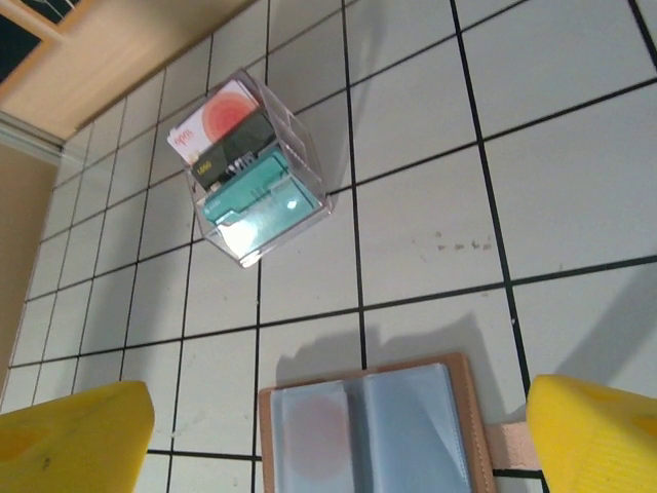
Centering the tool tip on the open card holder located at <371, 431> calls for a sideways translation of 2.4 centimeters right.
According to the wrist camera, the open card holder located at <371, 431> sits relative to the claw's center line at 14.1 centimeters down.
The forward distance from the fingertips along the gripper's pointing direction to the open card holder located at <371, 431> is 10.7 centimeters.
